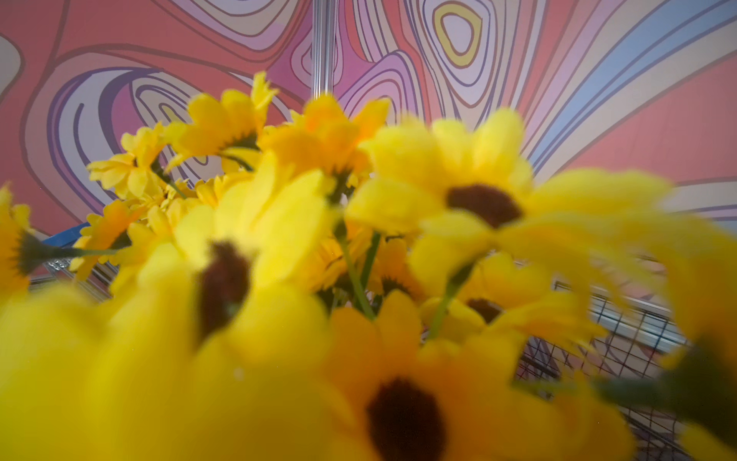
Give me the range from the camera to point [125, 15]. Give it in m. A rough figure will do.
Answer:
Maybe 0.37 metres.
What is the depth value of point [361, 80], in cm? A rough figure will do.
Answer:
52 centimetres, roughly.
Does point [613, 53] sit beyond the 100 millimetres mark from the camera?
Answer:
yep
